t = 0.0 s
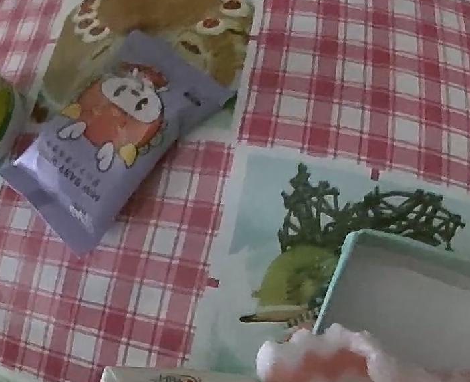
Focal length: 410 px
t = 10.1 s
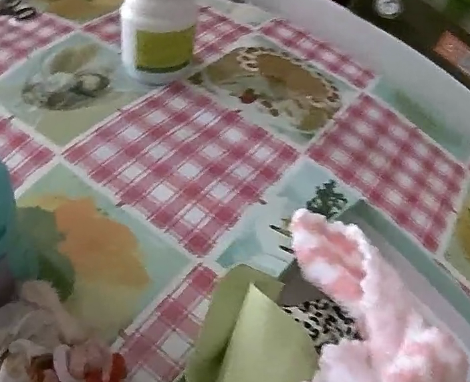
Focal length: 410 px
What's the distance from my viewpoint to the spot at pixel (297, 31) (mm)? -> 419 millimetres
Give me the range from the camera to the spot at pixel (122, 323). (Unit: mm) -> 199 millimetres
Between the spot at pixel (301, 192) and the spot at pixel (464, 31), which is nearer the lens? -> The spot at pixel (301, 192)
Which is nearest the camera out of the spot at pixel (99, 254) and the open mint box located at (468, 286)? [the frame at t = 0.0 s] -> The open mint box located at (468, 286)
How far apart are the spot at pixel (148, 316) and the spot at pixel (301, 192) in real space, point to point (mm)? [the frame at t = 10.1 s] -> 137 millimetres
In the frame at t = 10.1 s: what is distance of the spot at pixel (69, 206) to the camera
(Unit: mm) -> 237 millimetres
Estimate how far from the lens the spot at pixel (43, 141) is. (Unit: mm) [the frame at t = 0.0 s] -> 169 millimetres
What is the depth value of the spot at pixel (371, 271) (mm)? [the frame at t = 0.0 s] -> 151 millimetres
